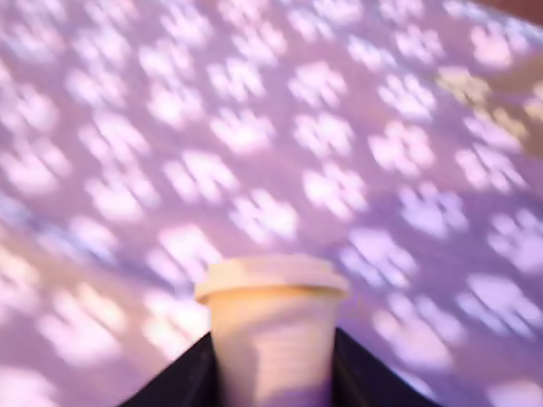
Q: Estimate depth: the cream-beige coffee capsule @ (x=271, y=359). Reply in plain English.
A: Looks like 100 mm.
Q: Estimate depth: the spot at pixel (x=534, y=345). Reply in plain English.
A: Looks like 221 mm.
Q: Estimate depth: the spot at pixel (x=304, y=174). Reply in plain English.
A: Looks like 276 mm.
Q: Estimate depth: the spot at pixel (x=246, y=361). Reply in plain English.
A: Looks like 101 mm.
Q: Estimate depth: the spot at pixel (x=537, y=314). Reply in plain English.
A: Looks like 231 mm.
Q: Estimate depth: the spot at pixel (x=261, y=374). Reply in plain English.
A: Looks like 100 mm.
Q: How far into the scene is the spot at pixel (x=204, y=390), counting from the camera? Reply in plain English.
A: Its depth is about 107 mm.
